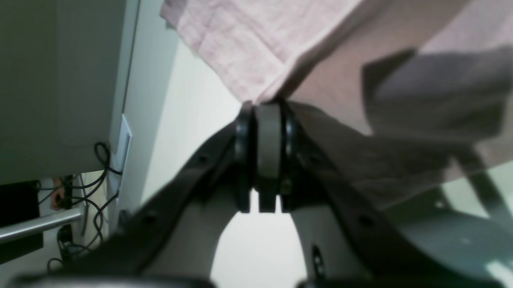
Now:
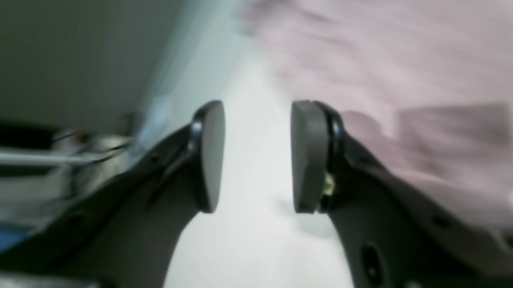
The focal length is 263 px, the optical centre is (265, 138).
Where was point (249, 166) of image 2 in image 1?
[204, 117]
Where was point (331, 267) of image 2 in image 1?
hidden
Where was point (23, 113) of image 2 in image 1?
[6, 170]
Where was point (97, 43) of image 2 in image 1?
[52, 84]
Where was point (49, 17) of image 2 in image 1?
[2, 73]
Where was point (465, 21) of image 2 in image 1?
out of view
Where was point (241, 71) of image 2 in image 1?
[176, 54]
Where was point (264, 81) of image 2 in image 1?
[193, 52]
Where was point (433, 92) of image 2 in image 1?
[278, 1]
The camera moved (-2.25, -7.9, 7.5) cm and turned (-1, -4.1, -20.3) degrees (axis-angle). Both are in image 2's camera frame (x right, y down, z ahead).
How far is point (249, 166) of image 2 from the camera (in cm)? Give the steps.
Same point in image 1: (204, 117)
Lens distortion: small
Without the rotation = (204, 117) rotated by (1, 4.1, 20.3) degrees = (235, 96)
Parallax in y = 96 - 166 = -70 px
Pixels from centre = 96 - 138 = -42 px
Depth = (focal length · move down - pixels from centre · move ahead) / parallax = (263 · (-7.9) - (-42) · 7.5) / (-70) = (-2077.7 - (-315)) / (-70) = -1762.7 / (-70) = 25.2 cm
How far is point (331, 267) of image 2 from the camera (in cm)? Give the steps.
Same point in image 1: hidden, so can't triangulate
Depth by eye ≈ 16.7 cm
